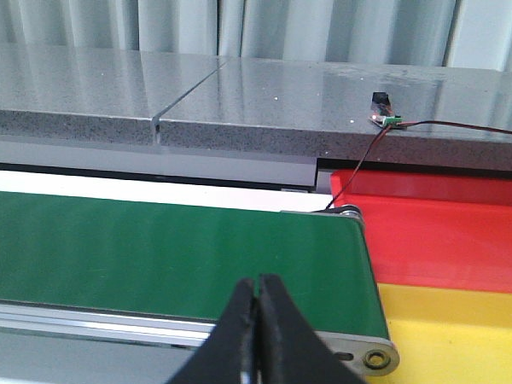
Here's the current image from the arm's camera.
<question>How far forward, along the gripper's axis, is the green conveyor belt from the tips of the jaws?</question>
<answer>roughly 19.3 centimetres</answer>
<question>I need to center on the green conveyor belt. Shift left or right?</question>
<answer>left</answer>
